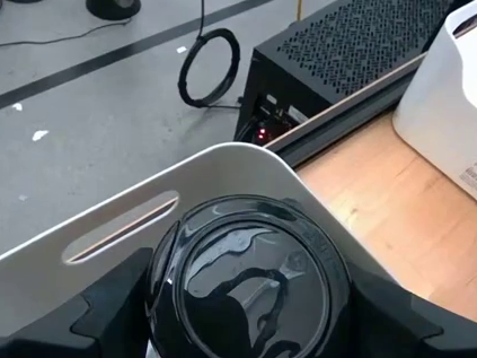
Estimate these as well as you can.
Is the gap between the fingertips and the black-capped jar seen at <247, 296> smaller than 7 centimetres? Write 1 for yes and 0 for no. 1
